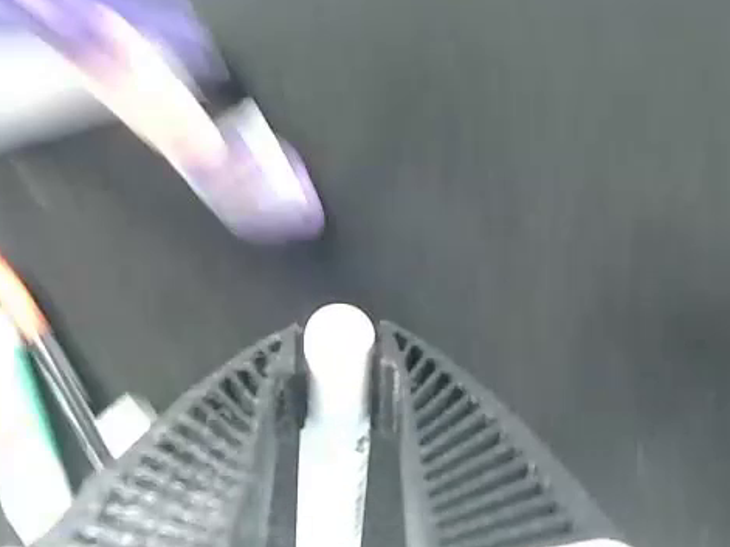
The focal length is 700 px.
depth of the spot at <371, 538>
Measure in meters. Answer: roughly 0.239 meters
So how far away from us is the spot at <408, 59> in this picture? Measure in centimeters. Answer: roughly 28.1 centimeters
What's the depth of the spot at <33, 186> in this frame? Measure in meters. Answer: roughly 0.305 meters
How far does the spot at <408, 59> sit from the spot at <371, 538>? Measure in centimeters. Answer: roughly 18.0 centimeters
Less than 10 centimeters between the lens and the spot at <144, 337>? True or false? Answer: false
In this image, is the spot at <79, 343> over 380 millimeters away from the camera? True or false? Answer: false
